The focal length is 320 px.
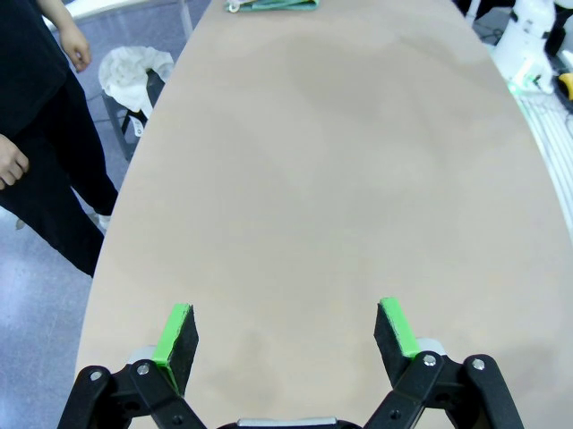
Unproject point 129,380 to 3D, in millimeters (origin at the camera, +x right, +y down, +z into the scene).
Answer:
(-51, 52, 88)

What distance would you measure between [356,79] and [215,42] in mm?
268

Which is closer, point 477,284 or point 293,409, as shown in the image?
point 293,409

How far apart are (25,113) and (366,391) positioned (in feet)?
2.450

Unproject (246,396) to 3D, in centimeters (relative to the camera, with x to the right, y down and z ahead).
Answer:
(-3.5, 15.9, 26.3)

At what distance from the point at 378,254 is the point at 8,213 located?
2.066m

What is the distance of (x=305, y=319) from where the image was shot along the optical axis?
0.296 meters

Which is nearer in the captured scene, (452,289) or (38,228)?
(452,289)

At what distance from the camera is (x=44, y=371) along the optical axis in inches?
40.79

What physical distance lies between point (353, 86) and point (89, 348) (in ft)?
1.588

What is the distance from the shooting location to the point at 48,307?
117.5cm

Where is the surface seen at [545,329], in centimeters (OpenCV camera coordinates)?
(29.7, 12.5, 27.0)

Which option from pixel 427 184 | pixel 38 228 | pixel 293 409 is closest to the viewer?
pixel 293 409

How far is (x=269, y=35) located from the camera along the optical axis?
20.57 inches

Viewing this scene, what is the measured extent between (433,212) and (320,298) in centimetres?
16.4

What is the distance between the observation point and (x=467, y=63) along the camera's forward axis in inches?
19.31

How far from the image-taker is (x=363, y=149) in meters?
0.389

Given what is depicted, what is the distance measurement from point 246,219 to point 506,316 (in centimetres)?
30.6

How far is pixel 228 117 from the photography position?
0.421 m

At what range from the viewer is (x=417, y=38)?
0.523m

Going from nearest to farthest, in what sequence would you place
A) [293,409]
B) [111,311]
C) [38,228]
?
[293,409] < [111,311] < [38,228]

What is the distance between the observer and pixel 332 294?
0.307m
